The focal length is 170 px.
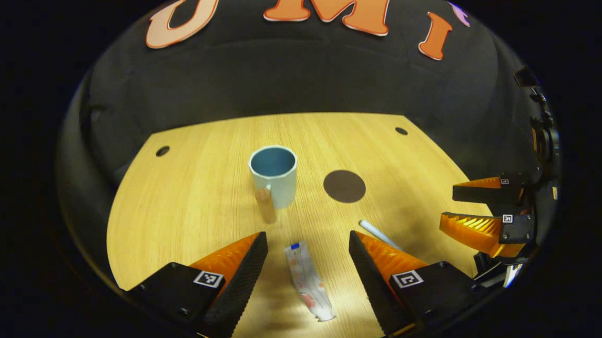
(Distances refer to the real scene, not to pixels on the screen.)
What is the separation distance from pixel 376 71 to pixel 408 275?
2.266 feet

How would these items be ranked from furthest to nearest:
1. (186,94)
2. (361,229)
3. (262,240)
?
1. (186,94)
2. (361,229)
3. (262,240)

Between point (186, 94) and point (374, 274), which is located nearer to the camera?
point (374, 274)

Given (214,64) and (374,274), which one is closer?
(374,274)

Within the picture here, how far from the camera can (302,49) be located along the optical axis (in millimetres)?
400

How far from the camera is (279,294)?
206mm

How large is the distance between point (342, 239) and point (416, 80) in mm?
789

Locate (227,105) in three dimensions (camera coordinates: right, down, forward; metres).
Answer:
(-0.265, -0.260, 0.525)

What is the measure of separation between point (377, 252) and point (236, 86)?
610mm

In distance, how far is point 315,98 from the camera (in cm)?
57.9

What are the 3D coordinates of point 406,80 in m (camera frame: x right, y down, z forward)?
(0.449, -0.441, 0.523)

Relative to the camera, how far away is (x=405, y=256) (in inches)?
3.33

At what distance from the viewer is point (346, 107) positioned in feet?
2.074

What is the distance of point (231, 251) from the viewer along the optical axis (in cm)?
10.4

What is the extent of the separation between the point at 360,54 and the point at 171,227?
0.801 metres

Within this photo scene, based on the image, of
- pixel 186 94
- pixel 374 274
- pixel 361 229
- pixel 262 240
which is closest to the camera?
pixel 374 274

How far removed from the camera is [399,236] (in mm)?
286

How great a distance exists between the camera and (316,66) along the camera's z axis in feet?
1.524

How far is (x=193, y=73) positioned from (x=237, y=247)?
597 millimetres

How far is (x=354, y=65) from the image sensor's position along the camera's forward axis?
18.63 inches

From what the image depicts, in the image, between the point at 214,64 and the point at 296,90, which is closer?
the point at 214,64

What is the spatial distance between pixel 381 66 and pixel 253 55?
458 mm

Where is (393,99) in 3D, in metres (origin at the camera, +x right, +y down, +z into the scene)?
(0.411, -0.356, 0.617)
